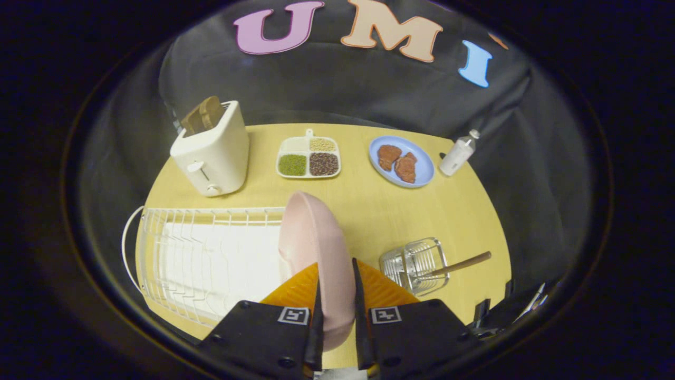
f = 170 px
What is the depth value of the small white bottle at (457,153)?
0.392 meters
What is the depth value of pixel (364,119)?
0.639 meters
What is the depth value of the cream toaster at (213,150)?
0.236 meters
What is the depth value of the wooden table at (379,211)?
0.369 meters
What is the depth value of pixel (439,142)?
0.597 meters
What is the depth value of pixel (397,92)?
0.513 meters
